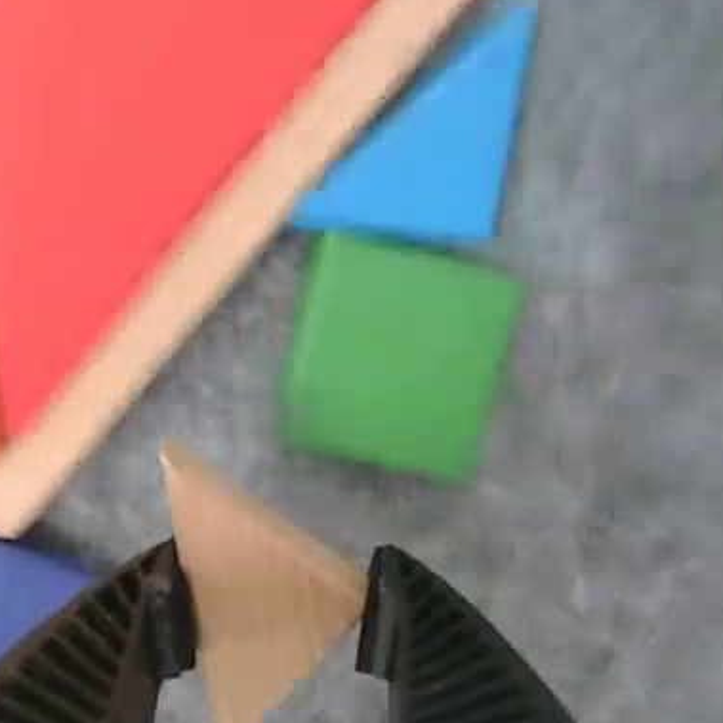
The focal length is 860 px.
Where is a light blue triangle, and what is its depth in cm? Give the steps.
Pixel: (435, 138)
Edges: (400, 100), (501, 201)
Size in pixels = sqrt((501 - 400)^2 + (201 - 100)^2) = 143 px
Actual size ≈ 2.4 cm
Depth = focal length * actual size / size in pixels = 860 * 2.4 / 143 = 14.4 cm
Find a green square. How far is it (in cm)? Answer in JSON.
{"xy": [397, 355], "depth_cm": 14.9}
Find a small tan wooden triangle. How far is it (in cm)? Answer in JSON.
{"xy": [247, 592], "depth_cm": 12.2}
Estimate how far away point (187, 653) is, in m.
0.120
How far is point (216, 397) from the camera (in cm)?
15.5
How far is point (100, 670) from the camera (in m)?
0.102
